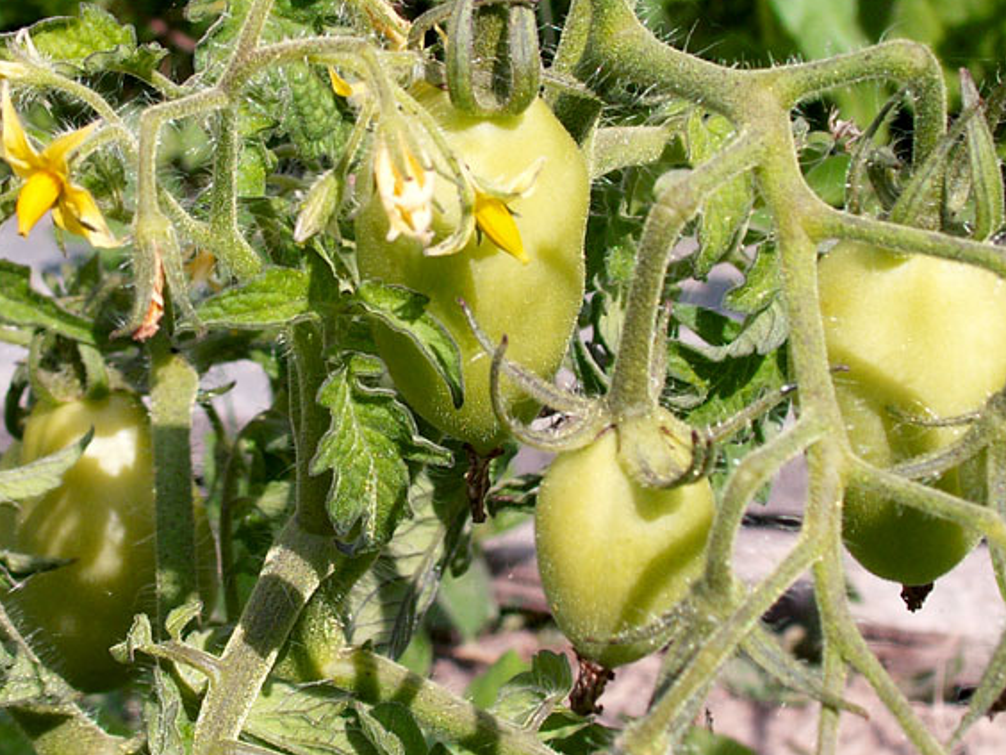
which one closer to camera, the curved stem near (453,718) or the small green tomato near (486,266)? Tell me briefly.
The small green tomato, it seems.
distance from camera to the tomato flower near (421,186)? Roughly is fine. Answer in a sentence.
I'd estimate 32 centimetres.
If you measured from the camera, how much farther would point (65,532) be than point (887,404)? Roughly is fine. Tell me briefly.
Close to 10 centimetres.
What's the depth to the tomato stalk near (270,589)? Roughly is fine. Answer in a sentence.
It's roughly 39 centimetres from the lens.
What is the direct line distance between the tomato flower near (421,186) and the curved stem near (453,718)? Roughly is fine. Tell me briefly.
Approximately 13 centimetres.
